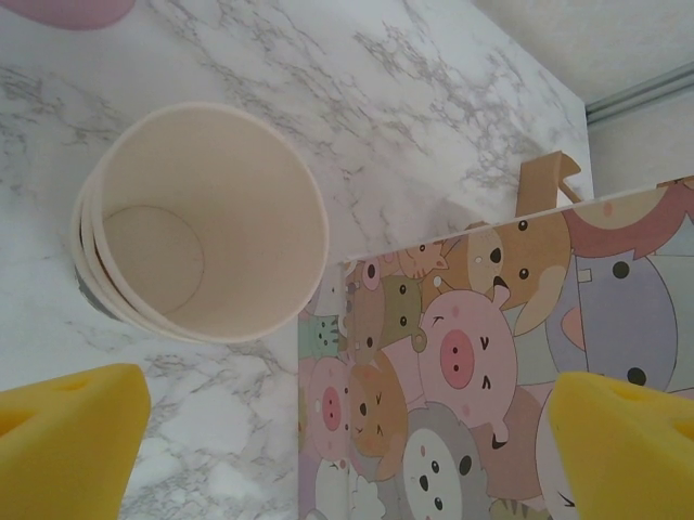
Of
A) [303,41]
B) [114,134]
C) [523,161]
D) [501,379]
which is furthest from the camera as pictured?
[523,161]

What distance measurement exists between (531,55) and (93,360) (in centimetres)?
73.0

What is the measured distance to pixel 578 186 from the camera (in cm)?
70.8

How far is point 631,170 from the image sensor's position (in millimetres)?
777

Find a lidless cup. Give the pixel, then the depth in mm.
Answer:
[206,218], 235 mm

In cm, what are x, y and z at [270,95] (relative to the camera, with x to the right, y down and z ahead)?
(-6.1, -13.3, 34.6)

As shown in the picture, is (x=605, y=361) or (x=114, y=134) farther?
(x=114, y=134)

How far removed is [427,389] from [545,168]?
0.443 meters

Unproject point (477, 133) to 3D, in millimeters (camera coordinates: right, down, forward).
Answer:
(167, -157, 535)

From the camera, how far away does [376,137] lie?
41.6 centimetres

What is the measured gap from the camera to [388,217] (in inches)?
16.15

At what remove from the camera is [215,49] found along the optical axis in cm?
32.0

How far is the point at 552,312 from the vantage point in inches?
6.83

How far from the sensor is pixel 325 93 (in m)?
0.384

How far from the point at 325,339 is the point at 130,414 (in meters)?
0.207

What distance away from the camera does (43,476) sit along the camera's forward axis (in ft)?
0.214

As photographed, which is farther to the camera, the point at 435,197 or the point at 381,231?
the point at 435,197

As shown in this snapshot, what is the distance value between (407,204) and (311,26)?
7.40 inches
